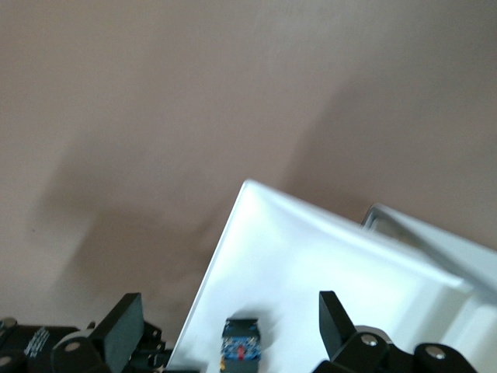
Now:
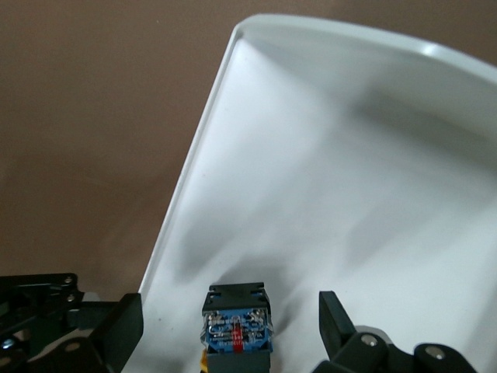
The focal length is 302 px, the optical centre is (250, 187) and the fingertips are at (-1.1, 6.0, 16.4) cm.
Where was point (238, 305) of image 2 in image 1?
[242, 334]
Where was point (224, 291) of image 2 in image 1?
[234, 323]
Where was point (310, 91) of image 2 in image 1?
[287, 215]
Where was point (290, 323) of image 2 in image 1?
[272, 343]
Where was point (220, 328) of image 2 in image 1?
[231, 346]
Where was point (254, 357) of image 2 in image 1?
[249, 364]
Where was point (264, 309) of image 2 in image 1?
[256, 337]
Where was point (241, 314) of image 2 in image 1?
[243, 340]
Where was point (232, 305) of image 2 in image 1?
[238, 333]
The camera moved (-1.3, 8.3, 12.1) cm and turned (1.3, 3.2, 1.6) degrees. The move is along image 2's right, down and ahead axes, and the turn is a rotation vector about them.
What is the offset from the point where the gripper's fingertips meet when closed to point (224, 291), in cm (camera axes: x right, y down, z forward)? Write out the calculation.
Match in image 1: (234, 323)
Lens distortion: small
With the camera's turn undone = (234, 323) rotated by (-1.3, -3.2, -1.6) degrees = (221, 333)
Shift in y = 333 - 291 = 42 px
Pixels from centre = 333 - 187 = 146 px
Depth = (focal length × move down - pixels from centre × move ahead) / shift = (302 × 8.3 - 146 × 12.1) / 42 = (2506.6 - 1766.6) / 42 = 740 / 42 = 17.6 cm
Right of the camera = (x - centre x) × depth / focal length = (224 - 250) × 17.6 / 302 = -1.5 cm
Down from the camera = (y - centre y) × depth / focal length = (291 - 187) × 17.6 / 302 = 6.1 cm
From the fingertips = (right, down, depth) - fingertips = (-1.5, 6.1, 17.6) - (-1.1, 6.0, 16.4) = (-0.4, 0.1, 1.2) cm
Between the fingers? maybe
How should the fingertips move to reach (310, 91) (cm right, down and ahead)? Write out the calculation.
Match in image 1: (287, 215)
Lens distortion: small
With the camera's turn undone = (287, 215) rotated by (-1.3, -3.2, -1.6) degrees = (271, 221)
Shift in y = 221 - 91 = 130 px
Pixels from centre = 221 - 187 = 34 px
Depth = (focal length × move down - pixels from centre × move ahead) / shift = (302 × 8.3 - 34 × 12.1) / 130 = (2506.6 - 411.4) / 130 = 2095.2 / 130 = 16.1 cm
Right of the camera = (x - centre x) × depth / focal length = (310 - 250) × 16.1 / 302 = 3.2 cm
Down from the camera = (y - centre y) × depth / focal length = (91 - 187) × 16.1 / 302 = -5.1 cm
From the fingertips = (right, down, depth) - fingertips = (3.2, -5.1, 16.1) - (-1.1, 6.0, 16.4) = (4.3, -11.1, -0.3) cm
Between the fingers? no
